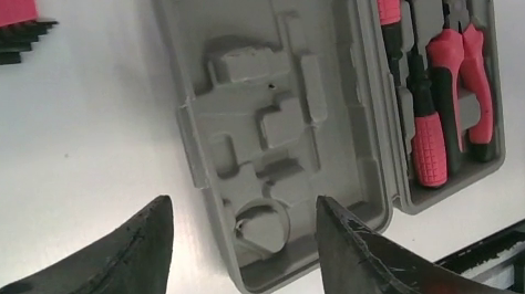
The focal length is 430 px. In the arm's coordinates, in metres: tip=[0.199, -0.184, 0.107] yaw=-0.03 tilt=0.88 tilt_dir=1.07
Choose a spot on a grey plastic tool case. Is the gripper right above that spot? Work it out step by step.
Grey plastic tool case: at (289, 119)
Going straight down, the gripper lands at: (158, 170)
Error right in the image ≈ 0.073 m
Error up in the image ≈ 0.026 m
Image right, in the arm's axes = (cos(yaw), sin(yaw)) = (cos(-0.03), sin(-0.03)) = (1.000, -0.030)
Image up, in the arm's axes = (-sin(yaw), cos(yaw)) = (0.030, 1.000)
Move = error right × image right + error up × image up = 0.073 × (1.000, -0.030) + 0.026 × (0.030, 1.000) = (0.074, 0.024) m
Goal = tip + move = (0.199, -0.184) + (0.074, 0.024) = (0.273, -0.160) m
Distance to move = √(0.074² + 0.024²) = 0.078 m
Lined up (within 0.02 m)? 0.078 ≥ 0.02, so no
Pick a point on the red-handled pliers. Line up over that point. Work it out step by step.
Red-handled pliers: at (454, 50)
Going straight down, the gripper lands at: (158, 170)
Error right in the image ≈ 0.208 m
Error up in the image ≈ 0.071 m
Image right, in the arm's axes = (cos(yaw), sin(yaw)) = (cos(-0.03), sin(-0.03)) = (1.000, -0.030)
Image up, in the arm's axes = (-sin(yaw), cos(yaw)) = (0.030, 1.000)
Move = error right × image right + error up × image up = 0.208 × (1.000, -0.030) + 0.071 × (0.030, 1.000) = (0.210, 0.065) m
Goal = tip + move = (0.199, -0.184) + (0.210, 0.065) = (0.409, -0.119) m
Distance to move = √(0.210² + 0.065²) = 0.220 m
Lined up before the move (within 0.02 m)? 0.220 ≥ 0.02, so no
